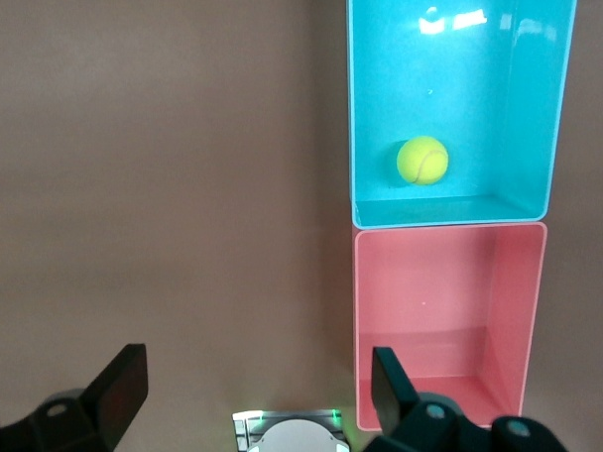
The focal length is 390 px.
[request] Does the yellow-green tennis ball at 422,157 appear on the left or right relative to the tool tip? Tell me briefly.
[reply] Compared with the jaws, the yellow-green tennis ball at 422,157 is off to the right.
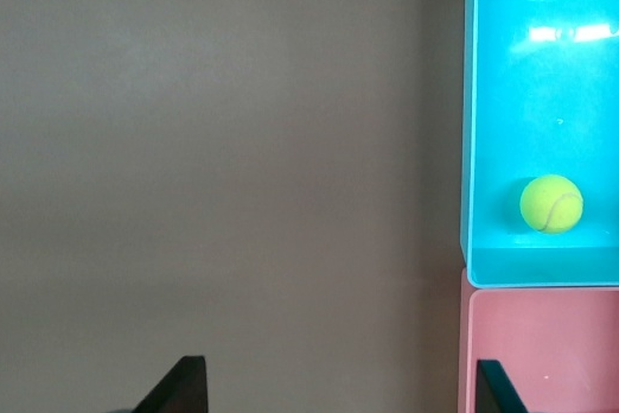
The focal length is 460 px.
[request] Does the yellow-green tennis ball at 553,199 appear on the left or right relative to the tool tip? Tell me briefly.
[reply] Compared with the jaws, the yellow-green tennis ball at 553,199 is off to the right.
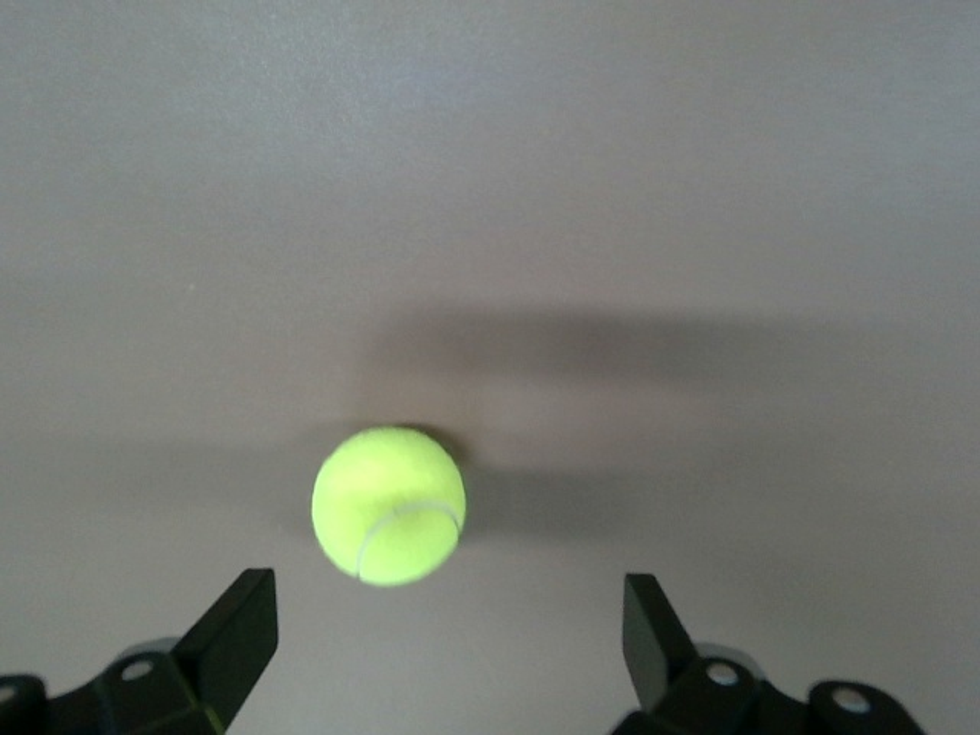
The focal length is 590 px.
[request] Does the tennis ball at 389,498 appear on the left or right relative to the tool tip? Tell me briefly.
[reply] Compared with the jaws, the tennis ball at 389,498 is off to the left.
